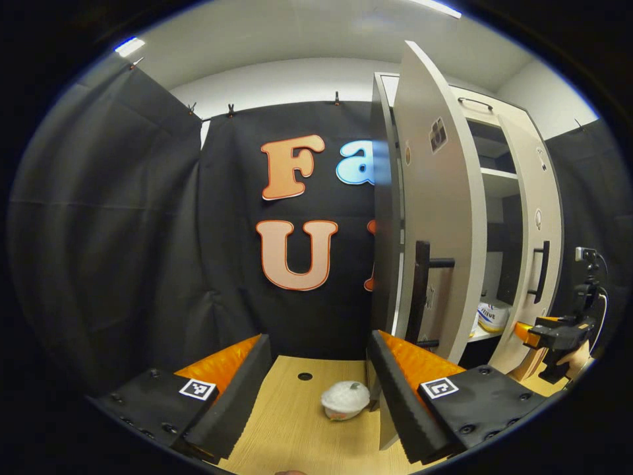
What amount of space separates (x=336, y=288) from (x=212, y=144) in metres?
0.865

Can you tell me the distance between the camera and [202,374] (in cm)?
7.3

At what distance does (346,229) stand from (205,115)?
42.77 inches

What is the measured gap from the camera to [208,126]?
2.583ft

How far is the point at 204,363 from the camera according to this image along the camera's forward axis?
83mm

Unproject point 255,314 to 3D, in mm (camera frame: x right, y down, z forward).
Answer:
(-245, 348, 768)

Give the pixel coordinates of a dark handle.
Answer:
[423,290]

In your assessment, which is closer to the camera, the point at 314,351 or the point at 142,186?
the point at 142,186

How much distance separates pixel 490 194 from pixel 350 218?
0.499m

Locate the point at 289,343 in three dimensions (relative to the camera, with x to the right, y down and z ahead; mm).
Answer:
(-113, 489, 756)

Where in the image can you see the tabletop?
[293, 422]

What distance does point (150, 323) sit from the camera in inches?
17.98

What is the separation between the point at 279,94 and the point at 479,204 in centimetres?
117.3

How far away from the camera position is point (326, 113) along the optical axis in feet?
2.617

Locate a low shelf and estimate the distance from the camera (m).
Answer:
(484, 335), 0.292 m

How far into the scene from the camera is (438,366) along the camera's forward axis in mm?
77

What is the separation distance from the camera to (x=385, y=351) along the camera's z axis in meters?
0.107

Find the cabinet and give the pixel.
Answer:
(494, 190)

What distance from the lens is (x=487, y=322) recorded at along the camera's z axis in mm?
344

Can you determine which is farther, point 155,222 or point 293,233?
point 293,233

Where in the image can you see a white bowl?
[345, 400]
